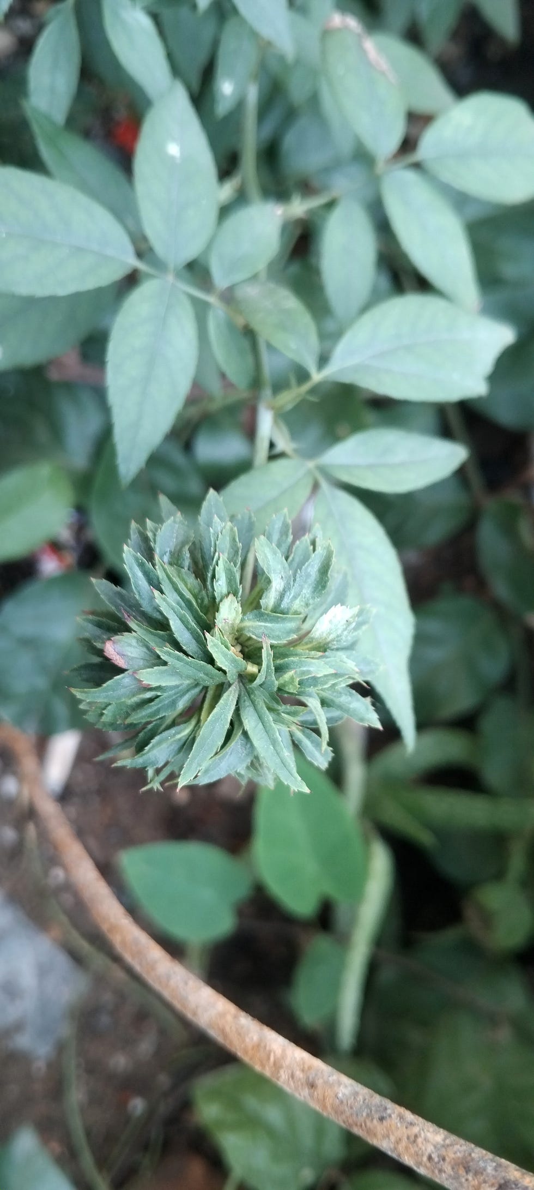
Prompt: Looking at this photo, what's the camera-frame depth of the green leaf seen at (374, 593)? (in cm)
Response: 19.0 centimetres

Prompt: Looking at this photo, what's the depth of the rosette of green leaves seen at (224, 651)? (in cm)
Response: 15.3 centimetres

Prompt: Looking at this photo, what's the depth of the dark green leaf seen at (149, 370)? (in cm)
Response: 18.0 centimetres

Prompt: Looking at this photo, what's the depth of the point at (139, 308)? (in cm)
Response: 18.2 centimetres

